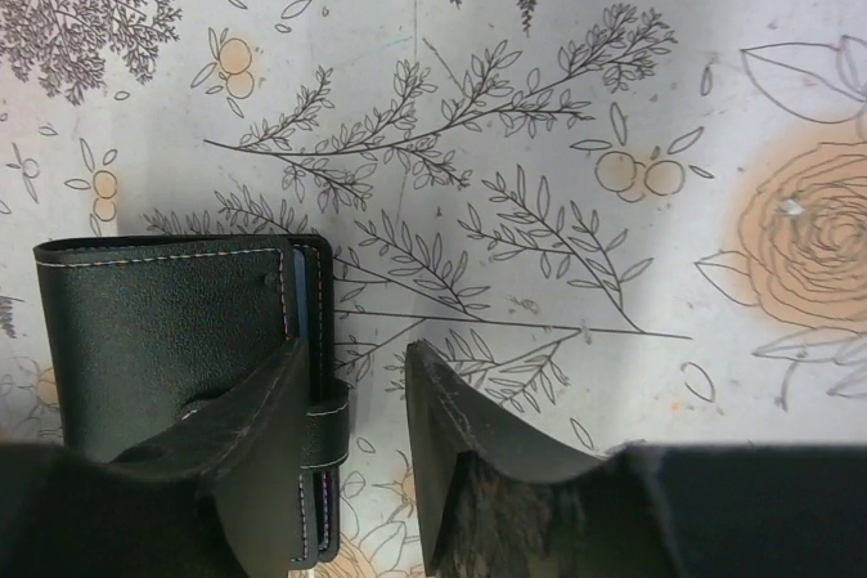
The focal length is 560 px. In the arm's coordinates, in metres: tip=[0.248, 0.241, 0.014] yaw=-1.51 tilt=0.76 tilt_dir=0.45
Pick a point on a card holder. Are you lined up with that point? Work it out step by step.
Card holder: pixel (174, 310)
Going straight down, the gripper lands at: (368, 343)
Error right in the image ≈ -0.044 m
Error up in the image ≈ 0.012 m
Image right, in the arm's axes = (cos(yaw), sin(yaw)) = (cos(-1.51), sin(-1.51)) = (0.061, -0.998)
Image up, in the arm's axes = (-sin(yaw), cos(yaw)) = (0.998, 0.061)
Move = error right × image right + error up × image up = -0.044 × (0.061, -0.998) + 0.012 × (0.998, 0.061) = (0.009, 0.045) m
Target = tip + move = (0.248, 0.241) + (0.009, 0.045) = (0.257, 0.286) m
Distance to move = √(0.009² + 0.045²) = 0.046 m
Lined up (within 0.02 m)? 0.046 ≥ 0.02, so no
